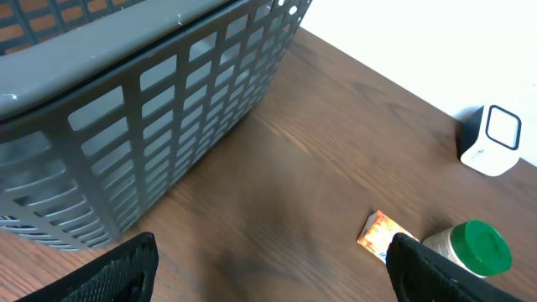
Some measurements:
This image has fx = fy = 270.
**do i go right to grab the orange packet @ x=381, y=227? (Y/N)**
Y

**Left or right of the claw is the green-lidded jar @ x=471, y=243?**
Right

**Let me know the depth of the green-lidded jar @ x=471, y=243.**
Roughly 32.9 centimetres

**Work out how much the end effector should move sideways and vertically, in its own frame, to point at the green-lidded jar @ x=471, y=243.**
Right by 24.4 centimetres, down by 17.4 centimetres

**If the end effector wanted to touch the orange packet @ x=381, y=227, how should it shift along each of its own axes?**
Right by 14.9 centimetres, down by 18.2 centimetres, forward by 21.4 centimetres

